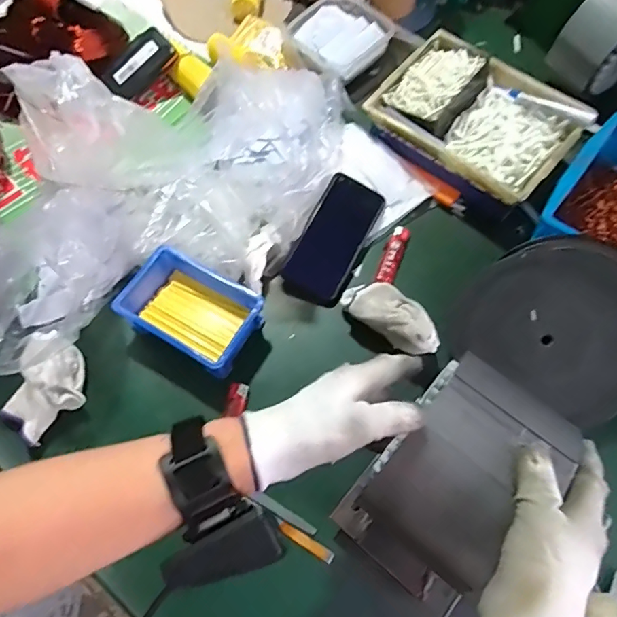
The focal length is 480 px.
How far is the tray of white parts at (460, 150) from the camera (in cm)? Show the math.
Edges: (398, 66), (558, 164)
Physical size ≈ 25.1 cm
Size in pixels = √((558 − 398)² + (164 − 66)²) = 188 px
Depth = focal length × physical size / size in pixels = 480 × 25.1 / 188 = 64.1 cm
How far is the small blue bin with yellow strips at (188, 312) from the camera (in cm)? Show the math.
Edges: (134, 275), (246, 341)
Physical size ≈ 15.1 cm
Size in pixels = √((246 − 134)² + (341 − 275)²) = 130 px
Depth = focal length × physical size / size in pixels = 480 × 15.1 / 130 = 55.8 cm
